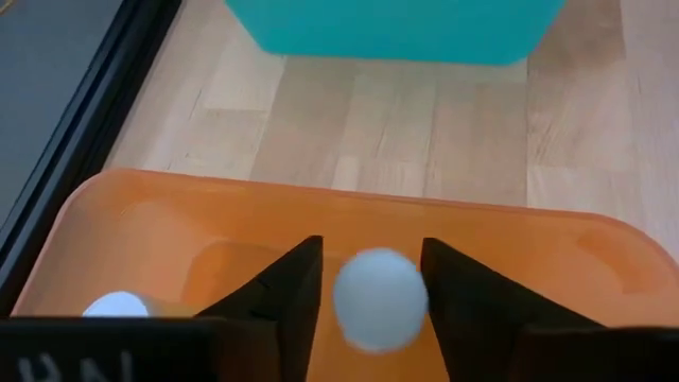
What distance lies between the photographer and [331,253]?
15.8 centimetres

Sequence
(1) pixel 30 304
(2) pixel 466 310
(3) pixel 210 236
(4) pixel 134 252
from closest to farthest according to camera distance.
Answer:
(2) pixel 466 310 < (1) pixel 30 304 < (4) pixel 134 252 < (3) pixel 210 236

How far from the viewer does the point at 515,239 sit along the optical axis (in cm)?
10.1

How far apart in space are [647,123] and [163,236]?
225 mm

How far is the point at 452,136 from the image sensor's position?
6.90 inches

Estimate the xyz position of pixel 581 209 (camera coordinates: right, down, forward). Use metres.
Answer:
(0.106, 0.007, 0.151)

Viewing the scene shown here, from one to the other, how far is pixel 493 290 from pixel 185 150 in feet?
0.600

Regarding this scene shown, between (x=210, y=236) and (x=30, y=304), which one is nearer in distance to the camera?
(x=30, y=304)

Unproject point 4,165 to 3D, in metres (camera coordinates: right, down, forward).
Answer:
(-0.225, -0.020, 0.226)

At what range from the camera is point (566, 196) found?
155 millimetres

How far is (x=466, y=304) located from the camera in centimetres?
7.4

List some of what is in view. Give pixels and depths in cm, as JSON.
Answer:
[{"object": "white-capped bottle", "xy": [380, 298], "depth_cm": 9.1}]

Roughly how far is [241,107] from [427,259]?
0.153 meters

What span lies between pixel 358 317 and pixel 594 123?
15.6 centimetres

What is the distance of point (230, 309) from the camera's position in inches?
2.46

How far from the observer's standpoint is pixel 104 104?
20.4 centimetres

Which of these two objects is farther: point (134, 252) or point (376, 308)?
point (134, 252)

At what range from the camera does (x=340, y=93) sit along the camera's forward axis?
197 millimetres
